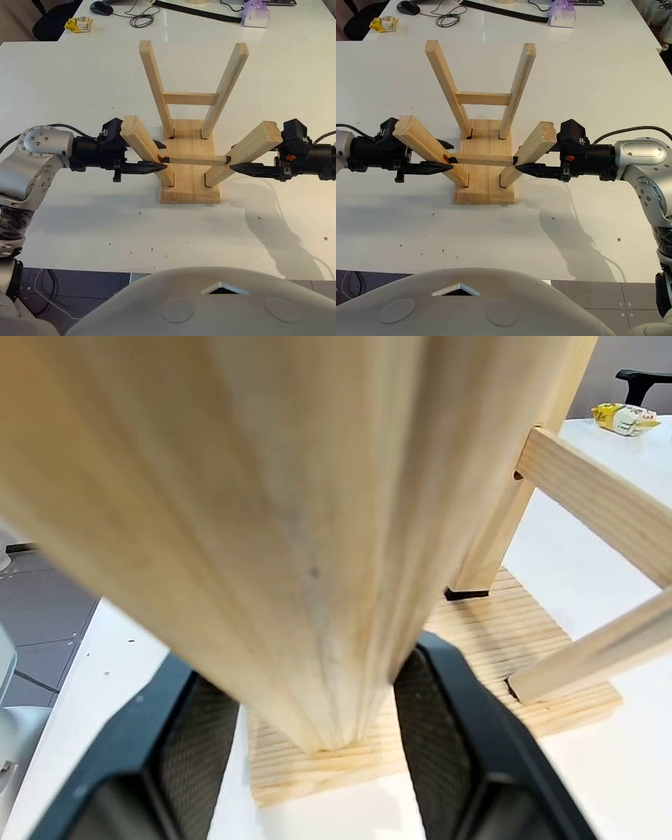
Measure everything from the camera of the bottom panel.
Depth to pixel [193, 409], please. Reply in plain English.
4.3 centimeters from the camera.
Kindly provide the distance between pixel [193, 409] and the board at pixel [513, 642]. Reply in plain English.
About 22.5 centimeters, straight-line.
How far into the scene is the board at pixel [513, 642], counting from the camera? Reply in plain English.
It's roughly 21.2 centimeters from the lens.
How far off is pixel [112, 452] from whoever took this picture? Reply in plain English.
Maybe 4.5 centimeters.
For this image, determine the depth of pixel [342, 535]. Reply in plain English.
Roughly 5.3 centimeters from the viewpoint.
